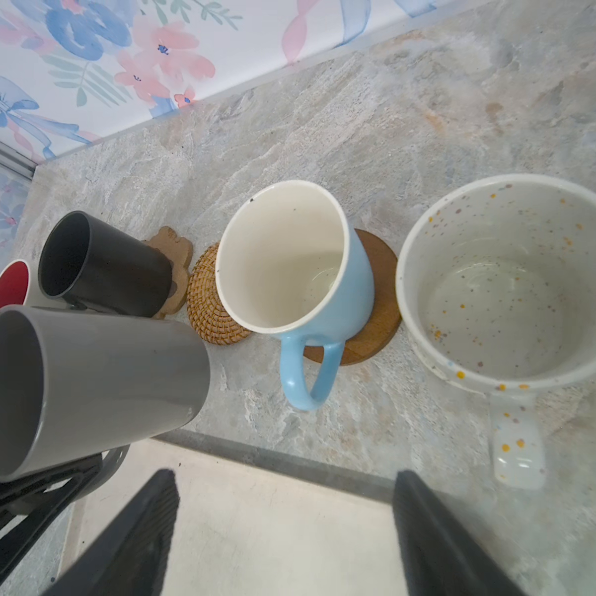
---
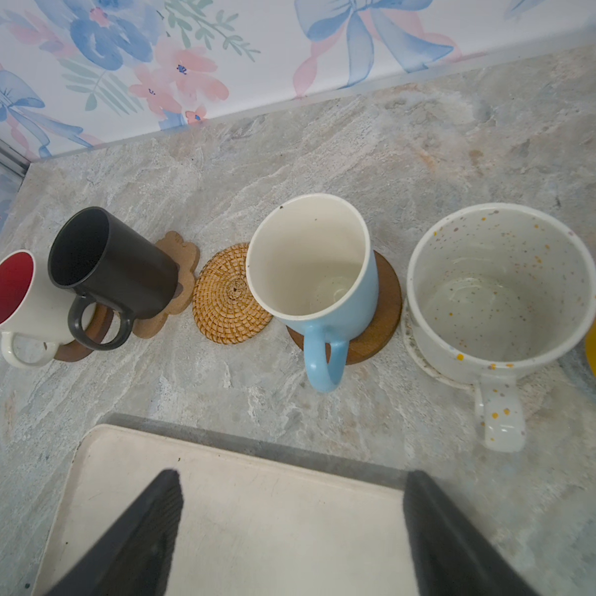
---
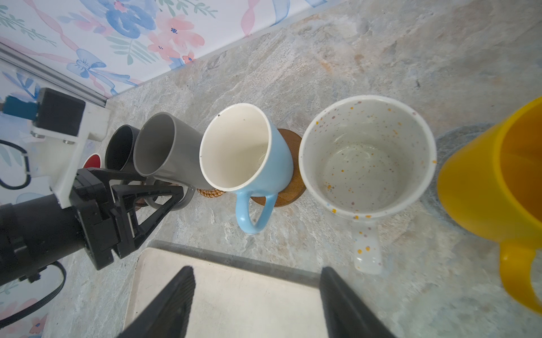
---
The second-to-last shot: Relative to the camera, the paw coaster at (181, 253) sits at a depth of 15.9 inches.
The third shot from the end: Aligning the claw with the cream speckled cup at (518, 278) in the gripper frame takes 6.1 inches to the right and 0.0 inches up.
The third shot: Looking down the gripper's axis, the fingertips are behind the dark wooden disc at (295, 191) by 5.8 inches.
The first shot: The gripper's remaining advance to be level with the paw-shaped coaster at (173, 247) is 12.2 inches.
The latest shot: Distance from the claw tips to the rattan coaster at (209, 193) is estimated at 9.6 inches.
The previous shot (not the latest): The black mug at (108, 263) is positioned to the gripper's left.
